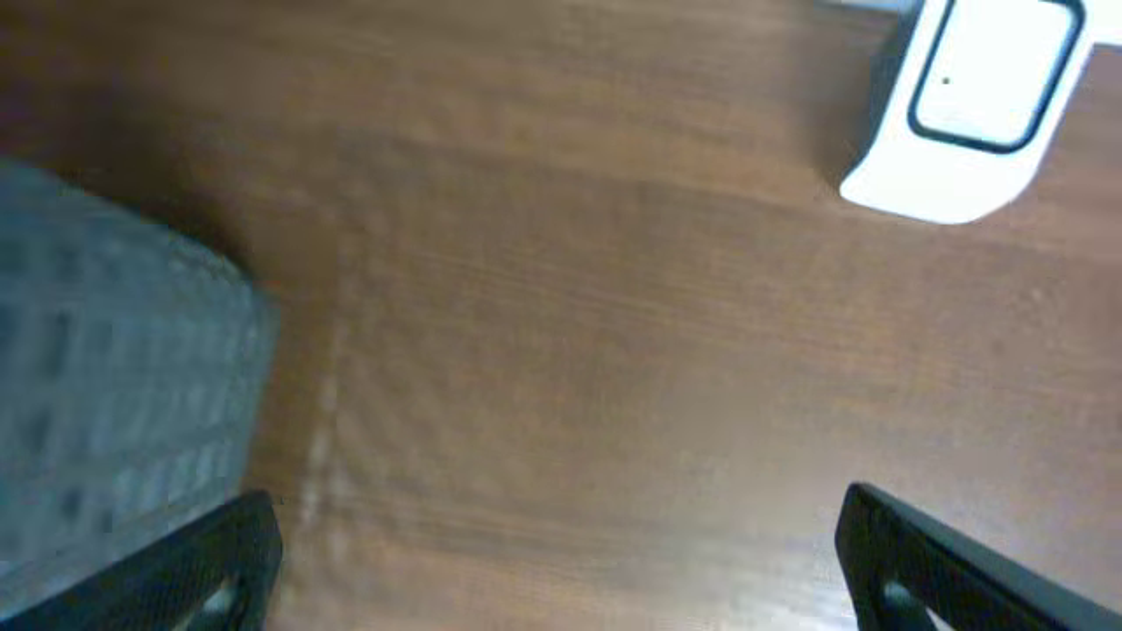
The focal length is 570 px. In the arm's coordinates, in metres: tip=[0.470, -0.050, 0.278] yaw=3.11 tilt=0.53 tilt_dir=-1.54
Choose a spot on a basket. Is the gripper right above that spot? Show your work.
Basket: pixel (106, 351)
Going straight down, the gripper lands at: (576, 397)
Offset right in the image ≈ -0.202 m
Offset up in the image ≈ 0.028 m
Image right, in the arm's axes = (cos(yaw), sin(yaw)) = (cos(3.11), sin(3.11)) = (-1.000, 0.032)
Image up, in the arm's axes = (-sin(yaw), cos(yaw)) = (-0.032, -1.000)
Move = offset right × image right + offset up × image up = -0.202 × (-1.000, 0.032) + 0.028 × (-0.032, -1.000) = (0.201, -0.034) m
Target = tip + move = (0.470, -0.050) + (0.201, -0.034) = (0.671, -0.084) m
Length of the move = √(0.201² + (-0.034)²) = 0.204 m
Lined up (within 0.02 m)? 0.204 ≥ 0.02, so no
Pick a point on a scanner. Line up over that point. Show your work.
Scanner: pixel (965, 106)
Going straight down, the gripper lands at: (576, 397)
Offset right in the image ≈ 0.217 m
Offset up in the image ≈ 0.171 m
Image right, in the arm's axes = (cos(yaw), sin(yaw)) = (cos(3.11), sin(3.11)) = (-1.000, 0.032)
Image up, in the arm's axes = (-sin(yaw), cos(yaw)) = (-0.032, -1.000)
Move = offset right × image right + offset up × image up = 0.217 × (-1.000, 0.032) + 0.171 × (-0.032, -1.000) = (-0.222, -0.164) m
Target = tip + move = (0.470, -0.050) + (-0.222, -0.164) = (0.248, -0.214) m
Length of the move = √((-0.222)² + (-0.164)²) = 0.276 m
Lined up before moving (within 0.02 m)? 0.276 ≥ 0.02, so no
